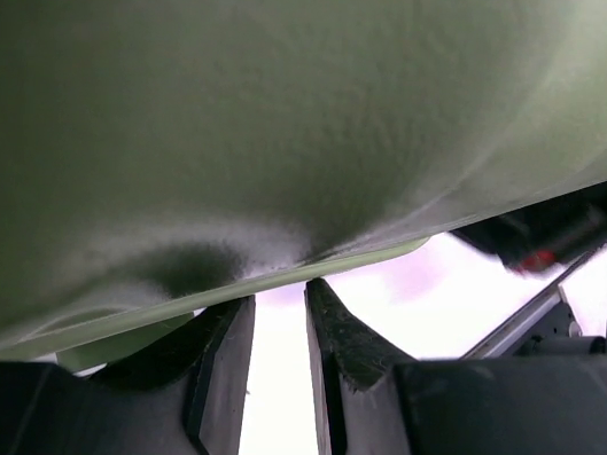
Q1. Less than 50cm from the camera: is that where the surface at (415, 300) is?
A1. Yep.

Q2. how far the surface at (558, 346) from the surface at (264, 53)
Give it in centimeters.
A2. About 44.3cm.

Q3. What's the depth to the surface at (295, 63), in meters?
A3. Its depth is about 0.062m.

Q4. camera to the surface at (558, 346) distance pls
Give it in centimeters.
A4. Close to 40.8cm.

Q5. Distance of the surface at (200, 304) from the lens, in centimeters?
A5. Close to 11.0cm.

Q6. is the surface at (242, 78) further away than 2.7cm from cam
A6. Yep.

